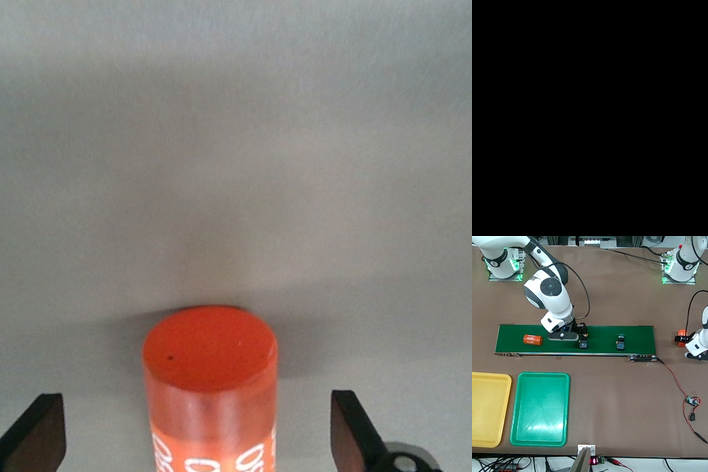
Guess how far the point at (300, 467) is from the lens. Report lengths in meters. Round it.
0.22 m

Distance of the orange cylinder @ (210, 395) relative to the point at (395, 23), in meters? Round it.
0.13 m

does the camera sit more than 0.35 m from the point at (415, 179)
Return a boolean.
false

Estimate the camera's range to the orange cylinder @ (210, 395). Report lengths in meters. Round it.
0.14 m

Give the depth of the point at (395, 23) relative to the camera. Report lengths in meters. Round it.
0.14 m

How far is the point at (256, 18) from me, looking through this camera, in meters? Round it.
0.13 m

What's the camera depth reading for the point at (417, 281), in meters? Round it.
0.18 m

